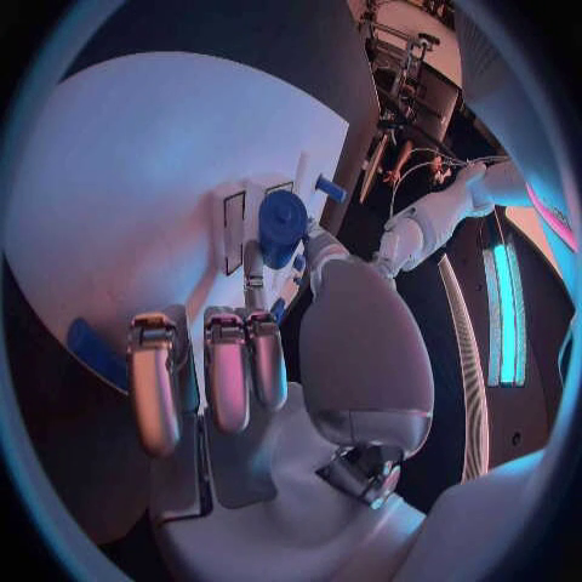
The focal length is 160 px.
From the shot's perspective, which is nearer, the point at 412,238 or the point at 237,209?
the point at 237,209

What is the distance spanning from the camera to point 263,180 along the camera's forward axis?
0.119m

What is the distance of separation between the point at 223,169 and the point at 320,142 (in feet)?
0.488

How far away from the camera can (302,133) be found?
0.137 m

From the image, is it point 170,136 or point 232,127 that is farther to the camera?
point 232,127

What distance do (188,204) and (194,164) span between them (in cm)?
1.9

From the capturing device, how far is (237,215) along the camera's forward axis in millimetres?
107

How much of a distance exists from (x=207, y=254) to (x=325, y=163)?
0.674 feet

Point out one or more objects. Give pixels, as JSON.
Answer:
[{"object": "board", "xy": [135, 170]}]

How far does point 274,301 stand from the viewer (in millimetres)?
326

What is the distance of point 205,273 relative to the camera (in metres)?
0.120

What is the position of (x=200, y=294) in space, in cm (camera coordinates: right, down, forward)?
(-7.1, 0.2, 12.3)

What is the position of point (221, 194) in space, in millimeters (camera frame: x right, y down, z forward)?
(-42, -49, 92)

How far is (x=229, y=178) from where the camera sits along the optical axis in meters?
0.098

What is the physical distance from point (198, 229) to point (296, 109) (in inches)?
4.70

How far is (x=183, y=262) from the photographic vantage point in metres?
0.096

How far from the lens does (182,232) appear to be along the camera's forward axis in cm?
8.5

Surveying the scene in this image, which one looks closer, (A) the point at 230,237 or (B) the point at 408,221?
(A) the point at 230,237
